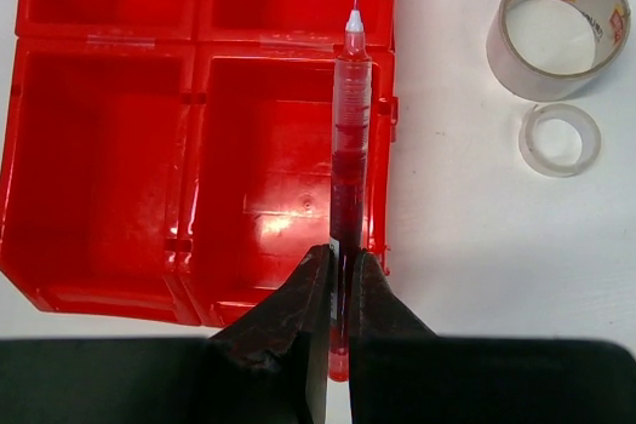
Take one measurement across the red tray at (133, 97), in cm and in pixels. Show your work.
Actual span ≈ 24.0 cm
Edge pixels: (9, 113), (396, 121)
Apparent span = √((396 − 9)² + (121 − 113)²) = 387 px
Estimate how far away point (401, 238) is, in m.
0.348
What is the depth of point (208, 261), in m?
0.301
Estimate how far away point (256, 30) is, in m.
0.288
